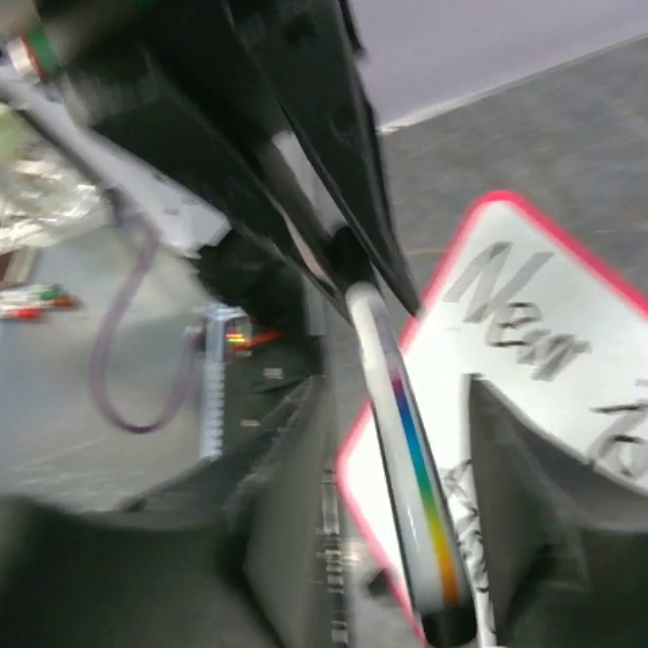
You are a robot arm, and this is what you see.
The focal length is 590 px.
remaining stroke from the fingertips to the glossy whiteboard near (536, 320):
13 cm
the glossy whiteboard near (536, 320) left-right offset from the gripper axis:
right: 8 cm
